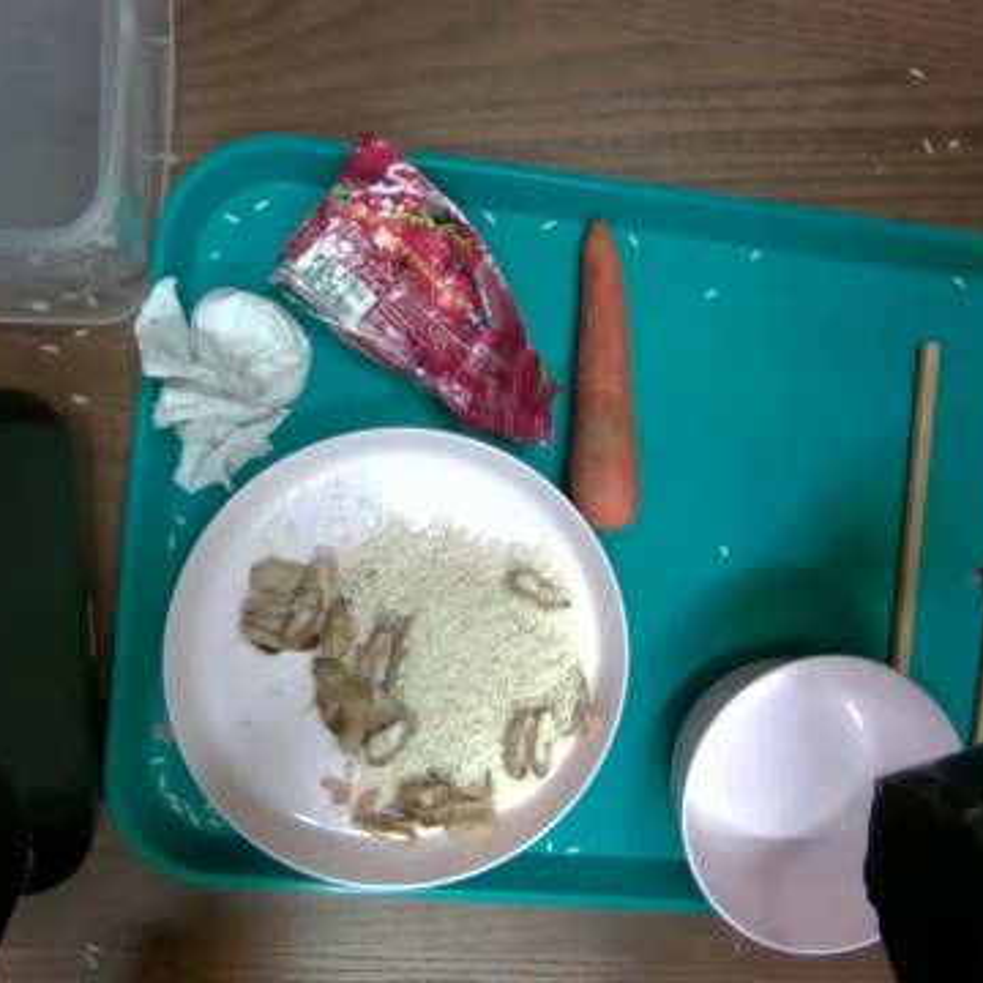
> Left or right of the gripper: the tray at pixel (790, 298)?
The answer is right.
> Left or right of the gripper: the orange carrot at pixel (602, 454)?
The answer is right.
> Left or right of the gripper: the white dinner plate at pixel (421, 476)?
The answer is left.
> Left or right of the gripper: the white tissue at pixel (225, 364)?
The answer is left.
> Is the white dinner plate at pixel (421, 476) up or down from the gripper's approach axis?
It's down in the gripper's frame.
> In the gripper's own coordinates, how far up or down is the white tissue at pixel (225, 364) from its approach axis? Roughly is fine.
The up/down move of the end effector in its own frame that lines it up with the white tissue at pixel (225, 364) is 3 centimetres down.
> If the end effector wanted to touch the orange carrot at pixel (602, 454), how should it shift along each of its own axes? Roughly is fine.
Move the gripper 6 centimetres right, 7 centimetres down and 26 centimetres forward.
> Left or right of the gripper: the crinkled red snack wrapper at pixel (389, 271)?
The answer is left.
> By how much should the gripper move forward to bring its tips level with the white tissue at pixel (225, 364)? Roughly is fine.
Still 25 centimetres.
